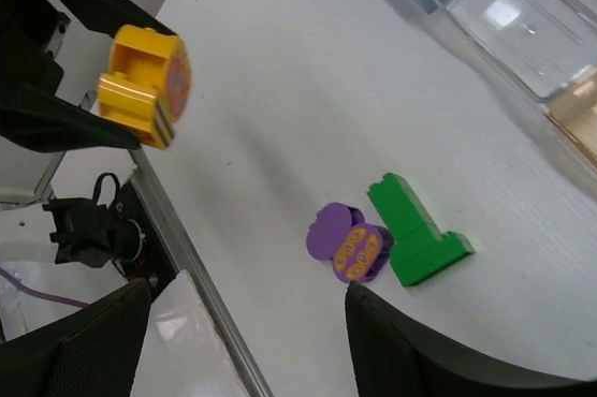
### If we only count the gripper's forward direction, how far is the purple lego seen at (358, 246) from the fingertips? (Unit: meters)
0.173

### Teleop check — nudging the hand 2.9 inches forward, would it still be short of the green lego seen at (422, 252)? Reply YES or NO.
YES

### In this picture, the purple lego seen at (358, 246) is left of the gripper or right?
right

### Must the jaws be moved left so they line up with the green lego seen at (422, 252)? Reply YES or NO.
NO

